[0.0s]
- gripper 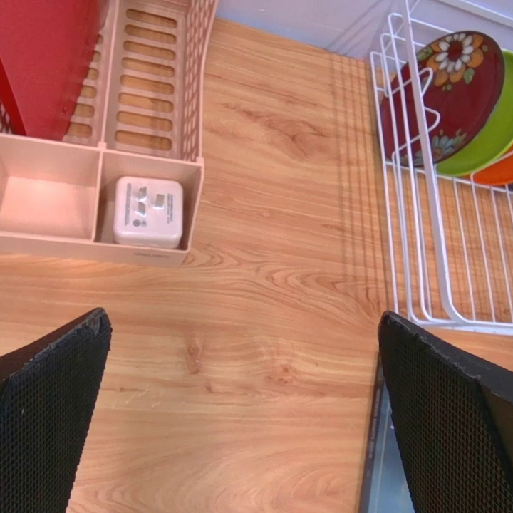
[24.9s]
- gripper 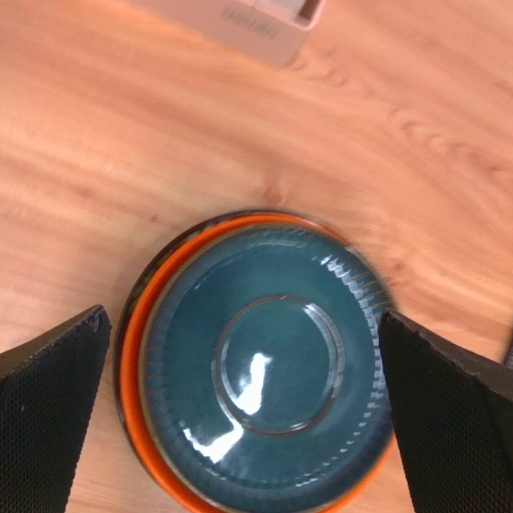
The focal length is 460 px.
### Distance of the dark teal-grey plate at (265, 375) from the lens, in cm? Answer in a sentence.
That's 23 centimetres.

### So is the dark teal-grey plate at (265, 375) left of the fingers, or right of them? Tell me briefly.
Easy: right.

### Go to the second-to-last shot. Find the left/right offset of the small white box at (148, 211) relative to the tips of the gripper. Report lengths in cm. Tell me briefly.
Approximately 8 centimetres to the left.

